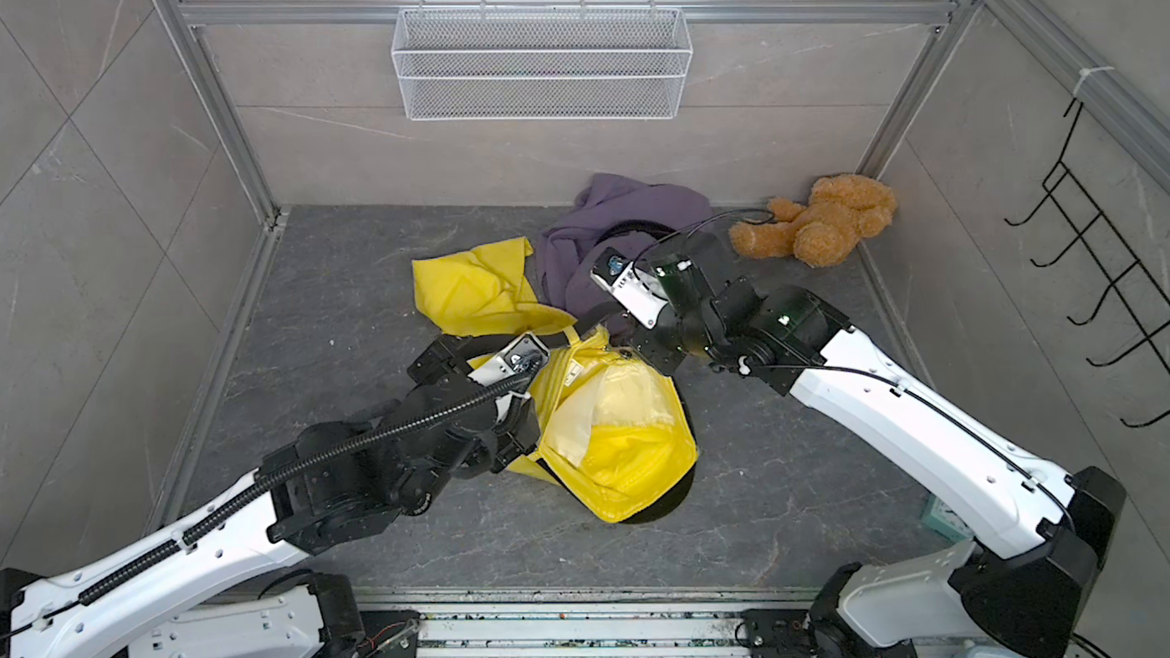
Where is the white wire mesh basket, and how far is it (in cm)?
(441, 72), 95.4 cm
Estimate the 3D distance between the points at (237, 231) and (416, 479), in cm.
88.1
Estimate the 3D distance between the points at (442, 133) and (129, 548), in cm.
82.5
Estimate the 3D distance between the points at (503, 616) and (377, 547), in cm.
19.1
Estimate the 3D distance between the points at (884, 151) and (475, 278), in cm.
79.4
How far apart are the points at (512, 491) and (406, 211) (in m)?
0.602
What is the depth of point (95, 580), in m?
0.416
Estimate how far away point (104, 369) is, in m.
0.807
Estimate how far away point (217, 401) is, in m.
0.986
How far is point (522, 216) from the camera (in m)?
1.215
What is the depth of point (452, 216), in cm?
121.9
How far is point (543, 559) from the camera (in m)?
0.819
